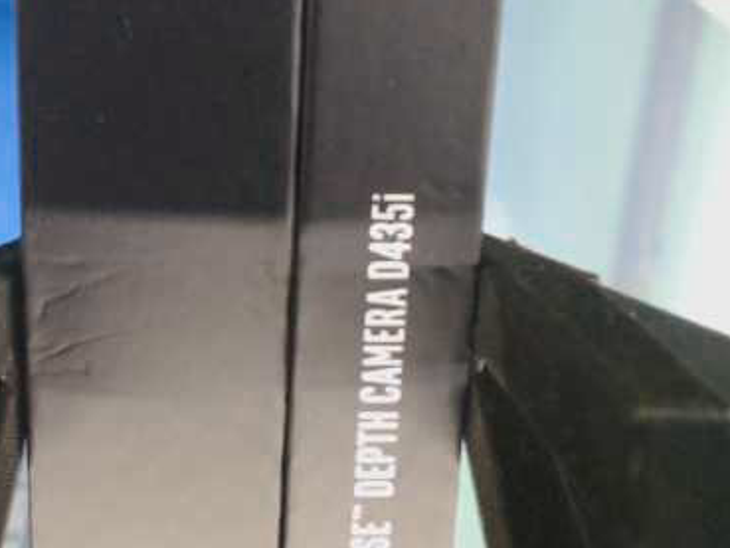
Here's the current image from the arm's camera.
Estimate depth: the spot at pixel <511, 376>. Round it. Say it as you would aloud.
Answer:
Thirteen centimetres
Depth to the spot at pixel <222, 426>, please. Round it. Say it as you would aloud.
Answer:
Fifteen centimetres
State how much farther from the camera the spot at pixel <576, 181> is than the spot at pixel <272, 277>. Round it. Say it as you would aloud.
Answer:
Eleven centimetres
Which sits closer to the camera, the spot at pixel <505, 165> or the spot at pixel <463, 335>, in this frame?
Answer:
The spot at pixel <463, 335>
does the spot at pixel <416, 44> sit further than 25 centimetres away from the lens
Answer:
No
